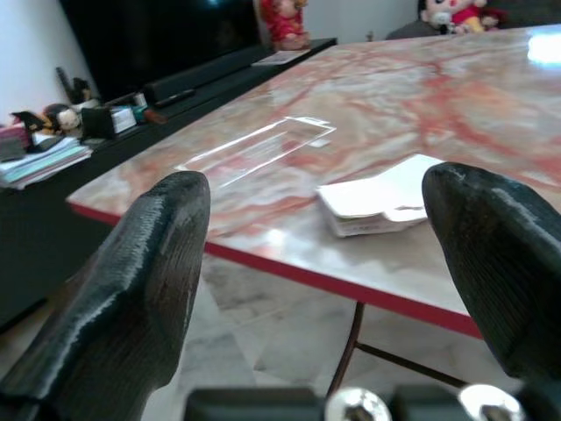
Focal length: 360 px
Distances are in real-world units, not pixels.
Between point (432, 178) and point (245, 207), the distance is 11 inches.
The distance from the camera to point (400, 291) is 9 inches.
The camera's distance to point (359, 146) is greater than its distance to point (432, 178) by 13 inches.
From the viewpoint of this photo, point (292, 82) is 29 inches away.
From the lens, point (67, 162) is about 40 inches away.
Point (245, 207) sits 14 inches from the camera.
